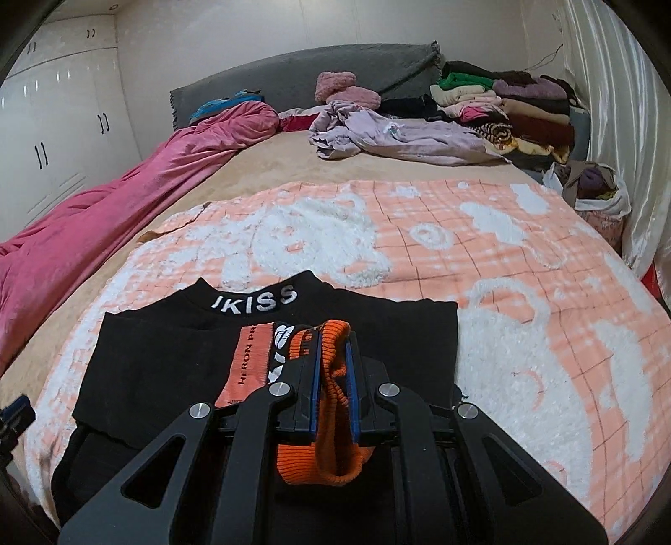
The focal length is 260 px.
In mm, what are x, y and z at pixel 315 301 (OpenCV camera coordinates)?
(-18, 24, 248)

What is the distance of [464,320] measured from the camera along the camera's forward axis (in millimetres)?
222

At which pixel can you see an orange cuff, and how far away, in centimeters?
[331,398], 9.6 centimeters

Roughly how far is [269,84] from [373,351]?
199.7 cm

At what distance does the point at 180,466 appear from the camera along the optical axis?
0.04 metres

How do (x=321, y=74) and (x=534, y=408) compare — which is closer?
(x=534, y=408)

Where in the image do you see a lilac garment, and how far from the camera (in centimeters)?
(390, 134), 73.6 centimeters

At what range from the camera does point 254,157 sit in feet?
3.05

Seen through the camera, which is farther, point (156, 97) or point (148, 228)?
point (156, 97)

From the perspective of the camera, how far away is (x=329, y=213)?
0.42 m

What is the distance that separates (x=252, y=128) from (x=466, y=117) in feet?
3.94

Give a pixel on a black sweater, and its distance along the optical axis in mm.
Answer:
(176, 361), 201 mm

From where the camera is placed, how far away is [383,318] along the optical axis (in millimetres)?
217

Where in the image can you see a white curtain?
[621,105]

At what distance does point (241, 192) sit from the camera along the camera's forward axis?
60.0cm

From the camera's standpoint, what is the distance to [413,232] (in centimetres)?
35.0

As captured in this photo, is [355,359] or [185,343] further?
[185,343]

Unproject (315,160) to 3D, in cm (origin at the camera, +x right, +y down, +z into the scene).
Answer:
(-5.7, -35.4, 73.1)

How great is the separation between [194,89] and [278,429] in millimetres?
2404

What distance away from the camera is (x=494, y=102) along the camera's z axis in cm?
101.1

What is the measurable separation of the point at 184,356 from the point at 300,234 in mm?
239
